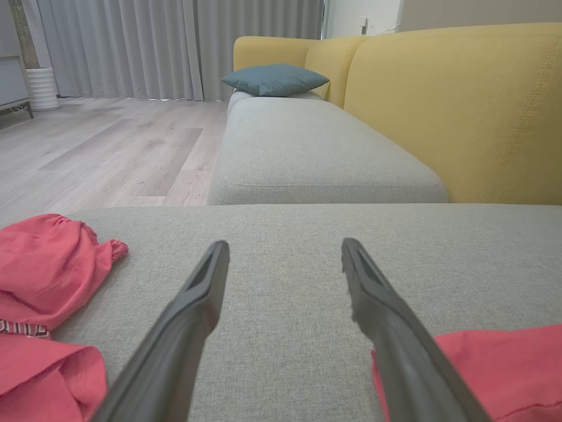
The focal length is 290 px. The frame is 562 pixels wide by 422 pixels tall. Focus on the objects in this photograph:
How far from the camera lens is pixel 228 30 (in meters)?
3.274

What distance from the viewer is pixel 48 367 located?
0.183 m

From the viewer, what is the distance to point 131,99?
11.091 feet

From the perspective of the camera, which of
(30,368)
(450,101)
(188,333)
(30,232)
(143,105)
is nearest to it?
(188,333)

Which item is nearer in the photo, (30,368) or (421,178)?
(30,368)

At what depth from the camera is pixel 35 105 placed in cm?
260.8

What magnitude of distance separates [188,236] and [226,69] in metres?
3.579

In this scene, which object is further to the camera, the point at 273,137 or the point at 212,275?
the point at 273,137

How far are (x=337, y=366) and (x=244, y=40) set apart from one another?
2968 mm

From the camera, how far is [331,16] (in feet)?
9.606

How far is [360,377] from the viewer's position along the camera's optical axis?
0.201 meters

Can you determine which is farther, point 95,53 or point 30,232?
point 95,53

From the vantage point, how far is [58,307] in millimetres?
229

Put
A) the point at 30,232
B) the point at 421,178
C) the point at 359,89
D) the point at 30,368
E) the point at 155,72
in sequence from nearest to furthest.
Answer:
1. the point at 30,368
2. the point at 30,232
3. the point at 421,178
4. the point at 359,89
5. the point at 155,72

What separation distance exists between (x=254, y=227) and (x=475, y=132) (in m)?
0.582

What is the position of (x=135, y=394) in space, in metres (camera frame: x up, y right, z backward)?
(-0.035, -0.028, -0.052)

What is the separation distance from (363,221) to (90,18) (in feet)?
13.129

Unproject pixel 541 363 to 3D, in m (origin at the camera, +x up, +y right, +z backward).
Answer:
(-0.110, 0.188, -0.190)

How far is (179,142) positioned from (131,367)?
2.106 m

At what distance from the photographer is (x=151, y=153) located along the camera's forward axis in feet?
5.714

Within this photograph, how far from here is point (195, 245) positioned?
33.8cm

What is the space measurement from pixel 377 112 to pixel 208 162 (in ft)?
3.176

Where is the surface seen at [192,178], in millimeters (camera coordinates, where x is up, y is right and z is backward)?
(164, -445, -1460)
